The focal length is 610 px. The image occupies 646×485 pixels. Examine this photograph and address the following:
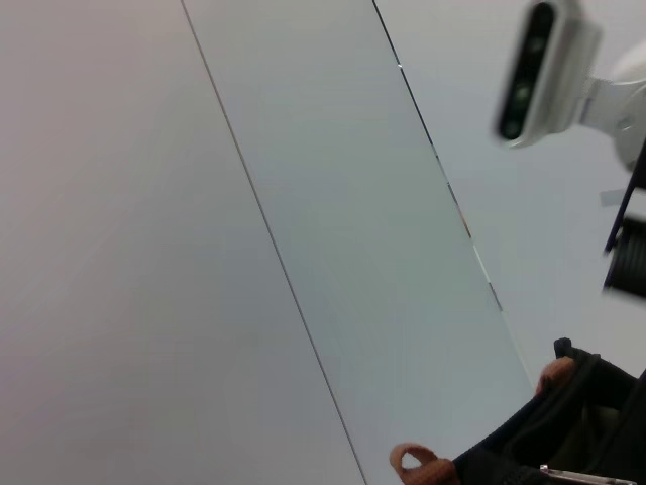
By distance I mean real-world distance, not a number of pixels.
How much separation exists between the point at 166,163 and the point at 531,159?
0.541m

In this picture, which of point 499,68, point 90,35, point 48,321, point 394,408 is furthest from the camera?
point 499,68

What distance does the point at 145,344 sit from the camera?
0.508 meters

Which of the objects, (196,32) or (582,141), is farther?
(582,141)

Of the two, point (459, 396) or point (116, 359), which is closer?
point (116, 359)

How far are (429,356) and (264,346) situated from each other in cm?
27.7

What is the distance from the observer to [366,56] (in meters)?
0.886

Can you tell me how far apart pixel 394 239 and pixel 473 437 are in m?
0.277

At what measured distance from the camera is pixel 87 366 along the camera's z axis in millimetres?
467

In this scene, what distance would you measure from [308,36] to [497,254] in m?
0.425

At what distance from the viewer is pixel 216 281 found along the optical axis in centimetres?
57.8

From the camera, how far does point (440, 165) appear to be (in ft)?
3.114

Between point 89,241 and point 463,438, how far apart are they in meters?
0.533

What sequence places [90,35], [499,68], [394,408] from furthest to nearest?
[499,68] → [394,408] → [90,35]

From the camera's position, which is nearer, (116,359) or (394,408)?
(116,359)

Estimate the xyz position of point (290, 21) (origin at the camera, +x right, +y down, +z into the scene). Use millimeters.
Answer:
(-33, -281, 776)

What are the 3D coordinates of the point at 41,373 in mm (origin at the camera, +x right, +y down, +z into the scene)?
(-195, 91, 443)

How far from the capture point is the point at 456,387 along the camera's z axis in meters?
0.814

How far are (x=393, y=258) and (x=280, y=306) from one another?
0.730 ft

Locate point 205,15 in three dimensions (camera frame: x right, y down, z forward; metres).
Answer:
(-0.120, -0.248, 0.670)

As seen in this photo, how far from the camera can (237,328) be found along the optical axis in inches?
22.81

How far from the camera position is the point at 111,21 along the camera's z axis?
0.576 metres

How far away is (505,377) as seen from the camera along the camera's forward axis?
2.988ft
